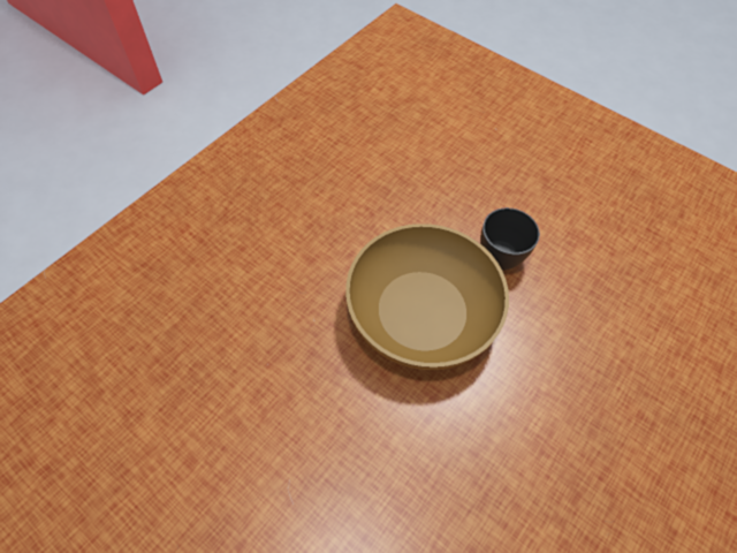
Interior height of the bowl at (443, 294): 3.5 cm
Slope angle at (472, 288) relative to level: 40 degrees
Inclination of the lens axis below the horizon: 59 degrees
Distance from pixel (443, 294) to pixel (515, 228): 9.1 cm
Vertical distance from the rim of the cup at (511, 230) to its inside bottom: 3.8 cm
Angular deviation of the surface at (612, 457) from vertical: 90 degrees
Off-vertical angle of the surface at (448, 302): 90 degrees
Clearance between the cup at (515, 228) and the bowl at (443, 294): 0.5 cm
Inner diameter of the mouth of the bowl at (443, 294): 12.4 cm
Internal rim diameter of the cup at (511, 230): 4.6 cm
